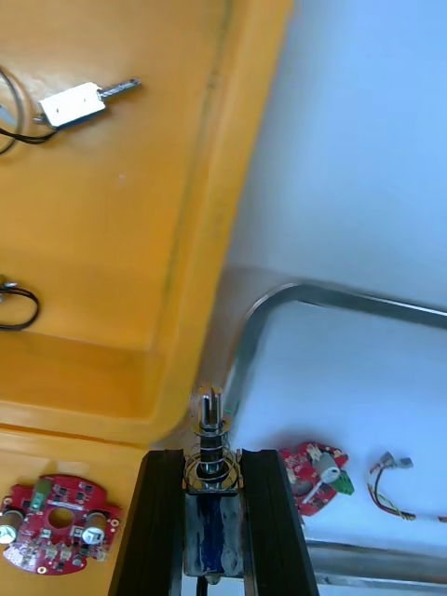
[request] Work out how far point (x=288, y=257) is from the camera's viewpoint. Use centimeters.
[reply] 24.2
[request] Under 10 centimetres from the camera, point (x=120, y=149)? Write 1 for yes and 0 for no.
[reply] 0
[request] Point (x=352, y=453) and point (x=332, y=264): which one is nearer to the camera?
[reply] point (x=332, y=264)
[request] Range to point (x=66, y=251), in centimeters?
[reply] 22.7
